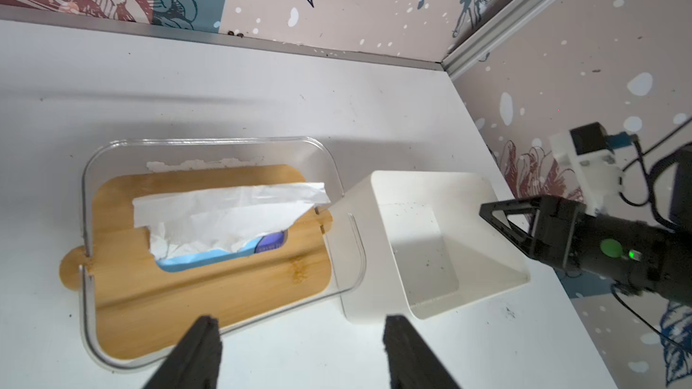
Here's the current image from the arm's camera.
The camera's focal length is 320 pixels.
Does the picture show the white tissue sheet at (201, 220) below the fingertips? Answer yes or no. No
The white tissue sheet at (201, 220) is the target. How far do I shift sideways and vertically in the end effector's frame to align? Left by 6.3 centimeters, down by 3.7 centimeters
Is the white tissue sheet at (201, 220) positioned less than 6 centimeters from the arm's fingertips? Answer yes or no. No
